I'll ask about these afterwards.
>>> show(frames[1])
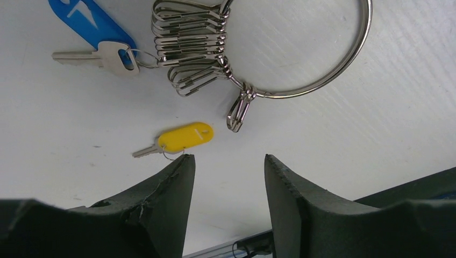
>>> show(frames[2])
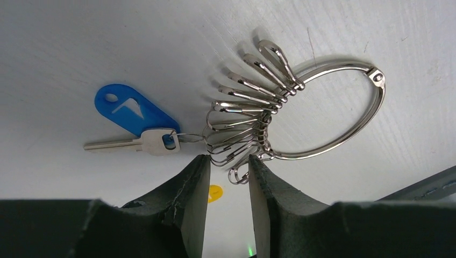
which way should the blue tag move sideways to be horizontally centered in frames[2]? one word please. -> right
